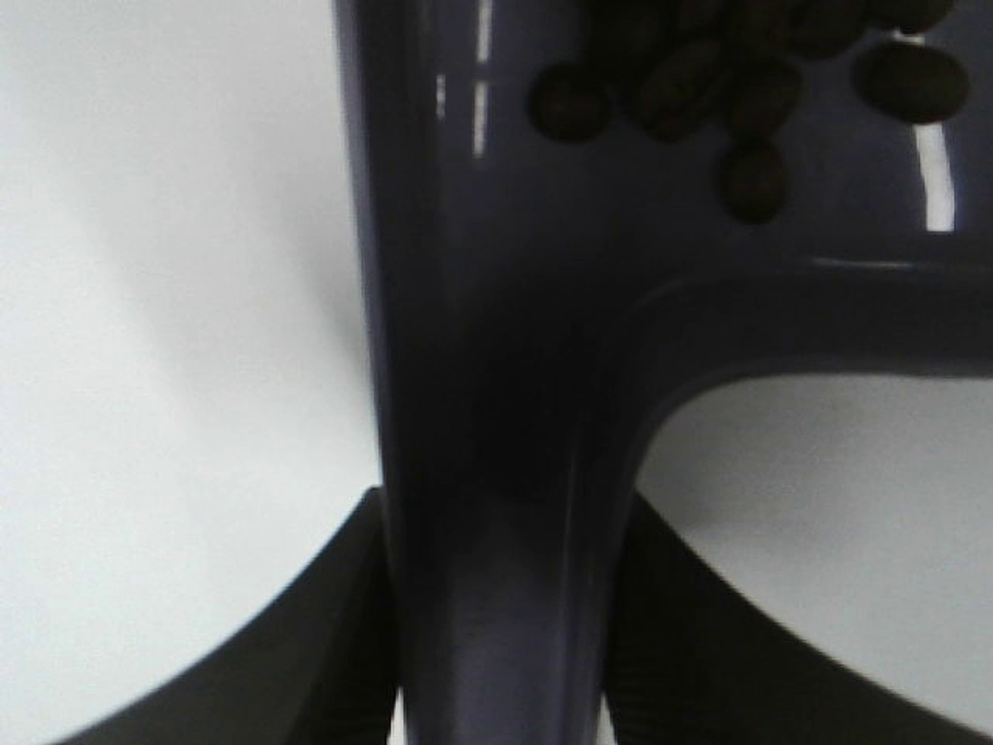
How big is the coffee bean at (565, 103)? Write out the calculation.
Actual span ~ 1.1 cm
Edge pixels: (529, 103), (608, 103)
Span in pixels = 608 - 529 = 79 px
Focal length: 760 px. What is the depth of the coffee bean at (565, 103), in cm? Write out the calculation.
Depth = focal length * actual span / span in pixels = 760 * 1.1 / 79 = 10.6 cm
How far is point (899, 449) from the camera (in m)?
0.125
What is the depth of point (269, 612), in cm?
8.2
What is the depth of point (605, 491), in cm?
12.4
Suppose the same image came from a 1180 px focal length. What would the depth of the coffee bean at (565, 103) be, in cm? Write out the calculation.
Depth = focal length * actual span / span in pixels = 1180 * 1.1 / 79 = 16.4 cm
